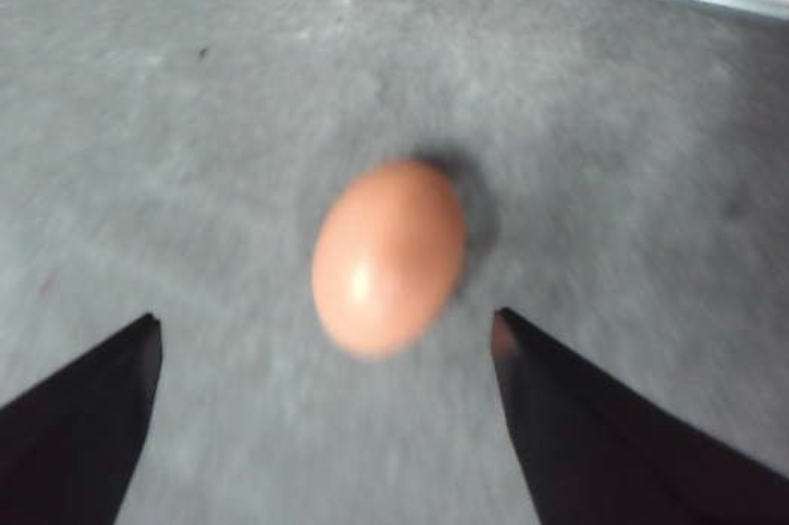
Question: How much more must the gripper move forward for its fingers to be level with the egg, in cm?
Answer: 7

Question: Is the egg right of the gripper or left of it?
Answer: right

